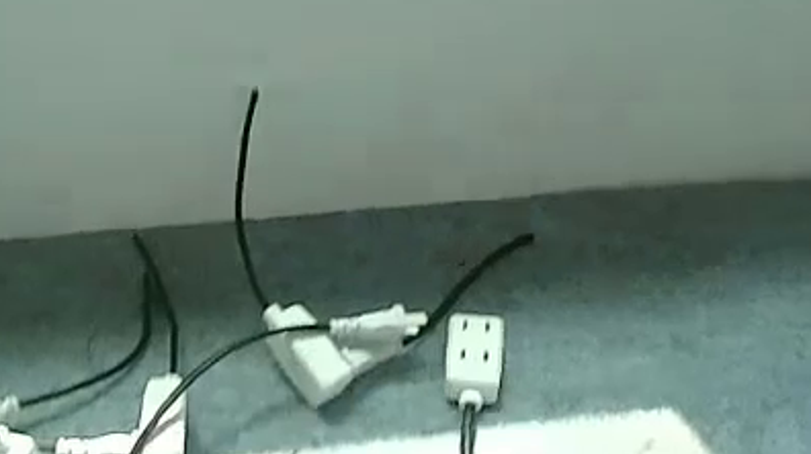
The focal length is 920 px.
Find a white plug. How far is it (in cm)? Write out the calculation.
Pixel: (478, 336)
Opposite edges: (445, 359), (502, 359)
Apparent size = 502 - 445 = 57 px
True size ≈ 3.0 cm
Distance = focal length * true size / apparent size = 920 * 3.0 / 57 = 48.4 cm
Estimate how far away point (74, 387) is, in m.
0.483
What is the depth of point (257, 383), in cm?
49.1
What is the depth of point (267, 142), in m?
0.540
